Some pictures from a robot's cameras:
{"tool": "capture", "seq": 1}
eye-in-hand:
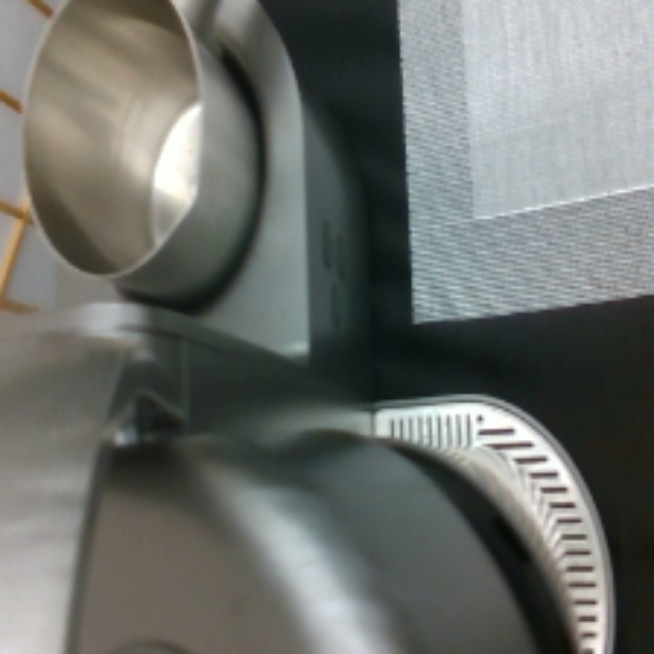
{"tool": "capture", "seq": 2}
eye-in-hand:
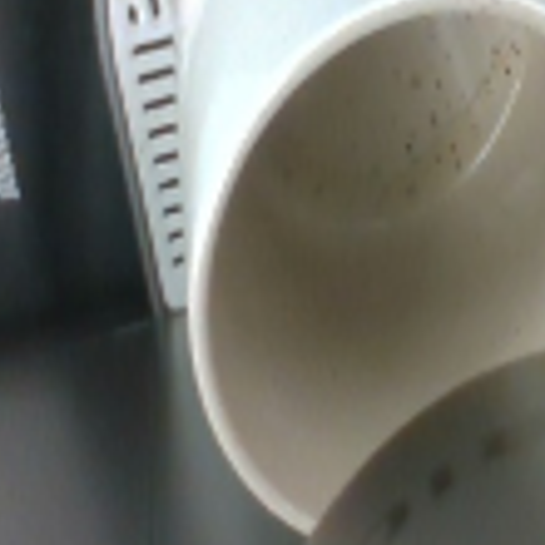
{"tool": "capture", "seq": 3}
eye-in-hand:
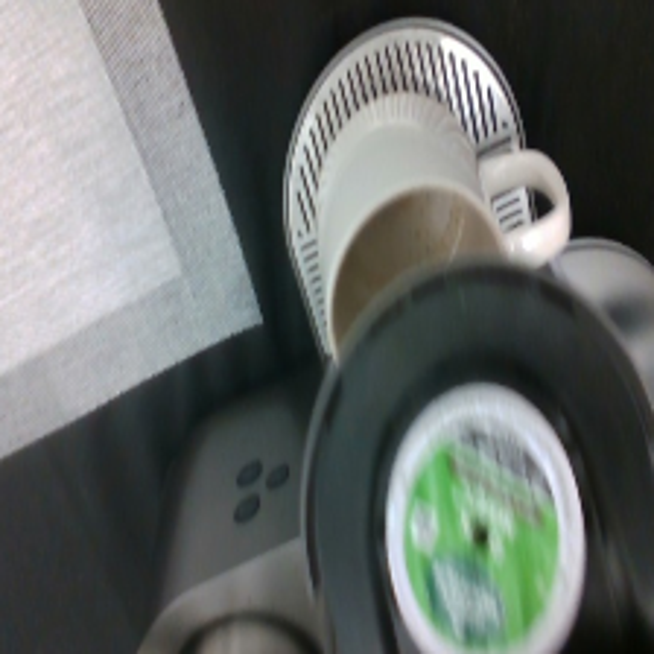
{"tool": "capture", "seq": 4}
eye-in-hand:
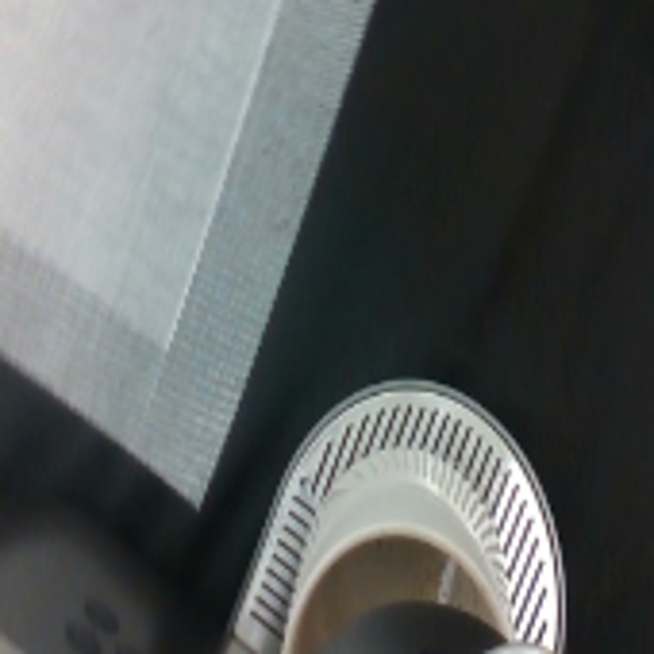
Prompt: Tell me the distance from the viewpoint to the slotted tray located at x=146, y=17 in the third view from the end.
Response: ~313 mm

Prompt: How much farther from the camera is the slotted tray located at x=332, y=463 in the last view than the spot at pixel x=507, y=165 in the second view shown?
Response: 153 mm

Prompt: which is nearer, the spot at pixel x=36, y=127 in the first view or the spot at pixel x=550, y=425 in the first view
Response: The spot at pixel x=36, y=127 in the first view

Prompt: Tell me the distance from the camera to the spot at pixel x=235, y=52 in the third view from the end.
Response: ~241 mm

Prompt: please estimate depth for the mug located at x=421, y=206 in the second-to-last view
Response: ~438 mm

